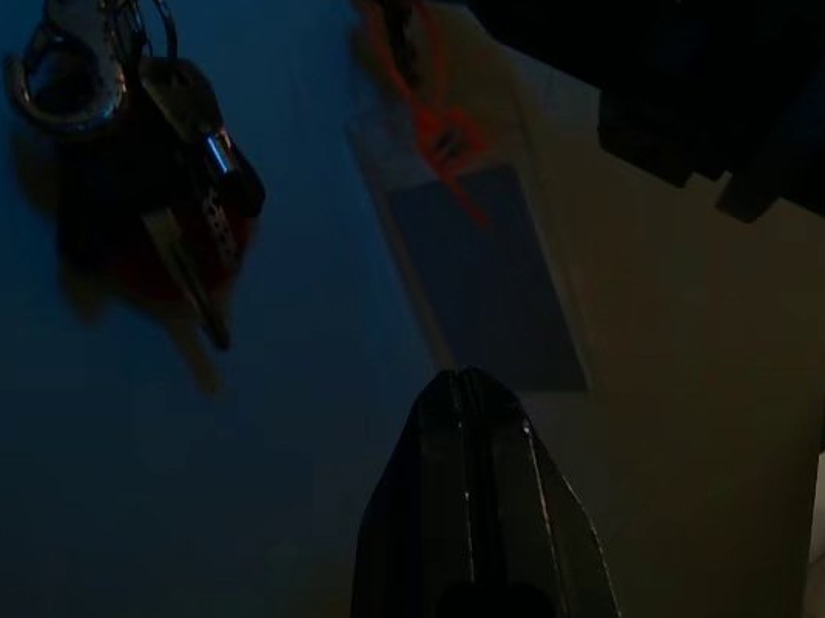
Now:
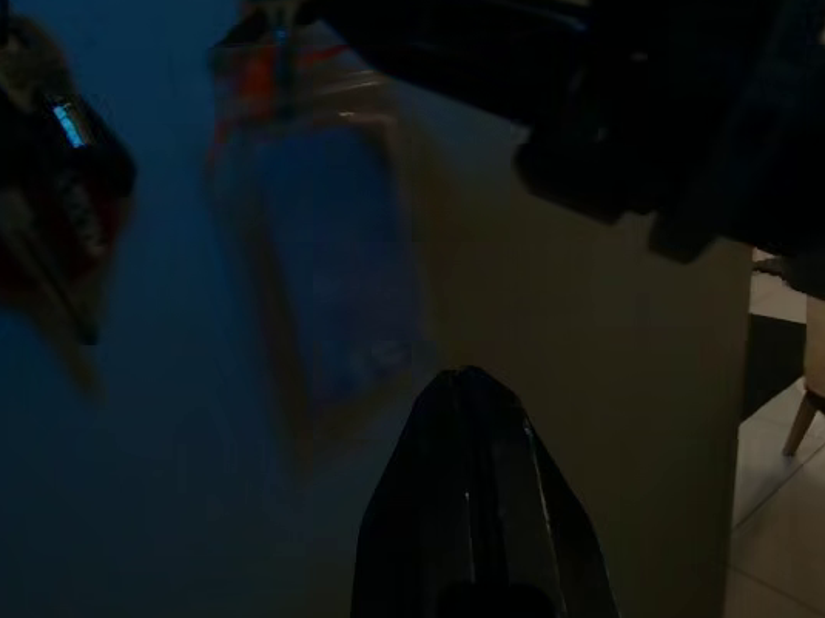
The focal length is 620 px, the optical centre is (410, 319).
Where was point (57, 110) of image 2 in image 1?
[210, 139]
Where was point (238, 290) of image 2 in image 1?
[343, 304]
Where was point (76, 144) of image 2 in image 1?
[225, 169]
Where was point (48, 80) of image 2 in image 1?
[203, 114]
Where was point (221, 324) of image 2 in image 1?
[327, 335]
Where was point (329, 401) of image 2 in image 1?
hidden
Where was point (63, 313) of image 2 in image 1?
[201, 320]
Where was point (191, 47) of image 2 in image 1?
[315, 81]
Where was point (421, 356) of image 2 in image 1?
[506, 374]
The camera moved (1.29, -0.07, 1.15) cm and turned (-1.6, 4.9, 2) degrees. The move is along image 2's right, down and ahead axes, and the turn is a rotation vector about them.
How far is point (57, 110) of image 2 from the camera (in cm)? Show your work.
In image 1: (210, 139)
Lens distortion: small
With the camera's turn undone = (210, 139) rotated by (1.6, -4.9, -2) degrees = (141, 122)
Parallax in x = 141 - 57 = 84 px
Pixels from centre = 141 - 410 = -269 px
Depth = (focal length * move right - pixels from centre * move ahead) / parallax = (620 * 1.29 - (-269) * 1.15) / 84 = (799.8 - (-309.35)) / 84 = 1109.15 / 84 = 13.2 cm
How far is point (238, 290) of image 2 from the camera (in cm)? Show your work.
In image 1: (343, 304)
Lens distortion: small
With the camera's turn undone = (343, 304) rotated by (1.6, -4.9, -2) degrees = (288, 290)
Parallax in x = 288 - 238 = 50 px
Pixels from centre = 288 - 410 = -122 px
Depth = (focal length * move right - pixels from centre * move ahead) / parallax = (620 * 1.29 - (-122) * 1.15) / 50 = (799.8 - (-140.3)) / 50 = 940.1 / 50 = 18.8 cm
